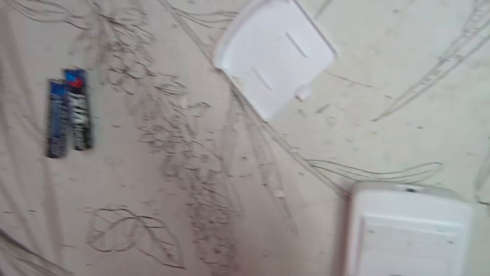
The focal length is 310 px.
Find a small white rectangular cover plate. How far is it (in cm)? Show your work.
Location: (275, 52)
Opposite edges: (239, 13), (308, 88)
Size in the image = sqrt((308 - 239)**2 + (88 - 13)**2) = 102 px
Actual size ~ 4.7 cm
Distance = focal length * actual size / size in the image = 310 * 4.7 / 102 = 14.3 cm
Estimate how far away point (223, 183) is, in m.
0.172
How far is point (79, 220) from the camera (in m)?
0.195
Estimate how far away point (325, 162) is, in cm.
16.0
